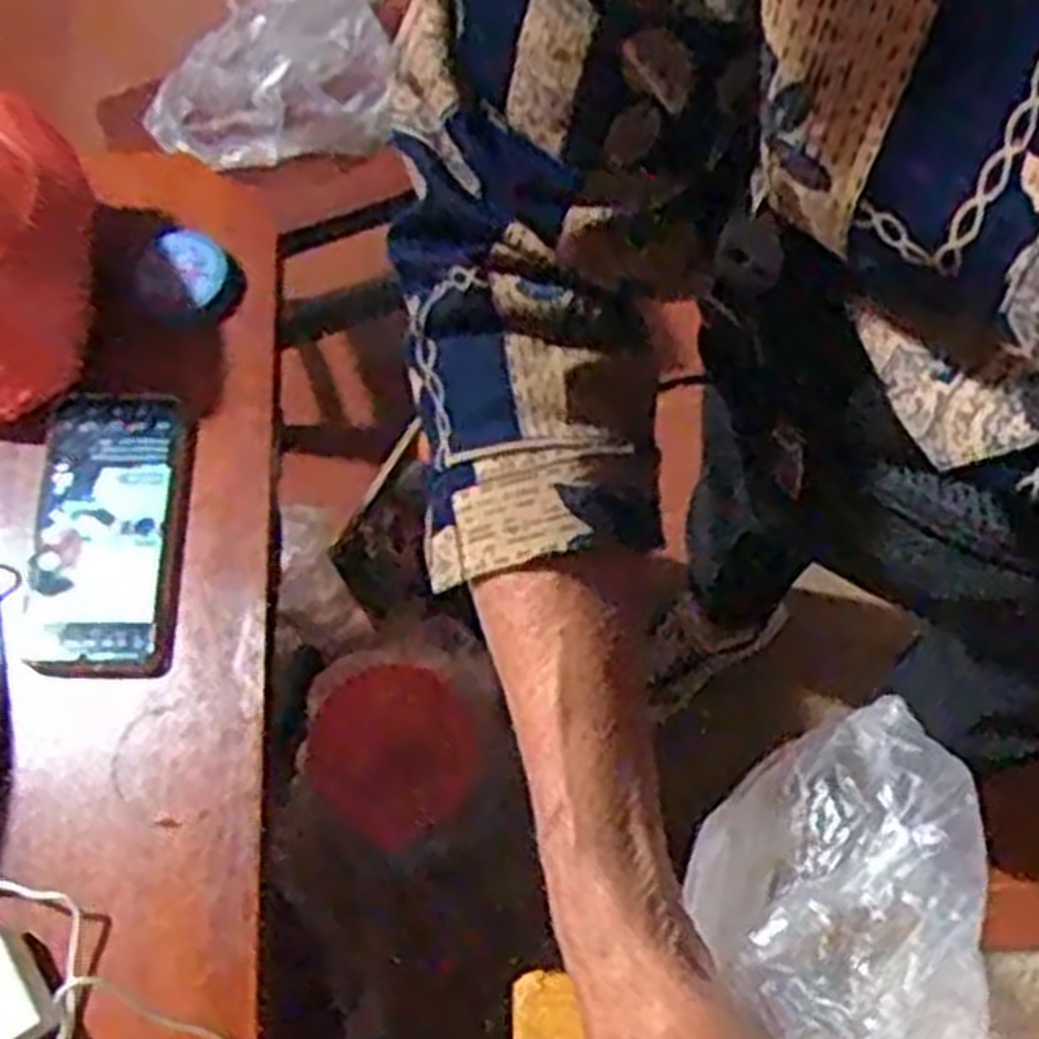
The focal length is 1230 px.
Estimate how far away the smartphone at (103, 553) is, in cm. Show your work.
Edges: (116, 396), (89, 677)
Real size across the line of sight ≈ 16.3 cm
Apparent size = √((116 - 89)² + (677 - 396)²) = 282 px
Depth = focal length × real size / apparent size = 1230 × 16.3 / 282 = 71.1 cm
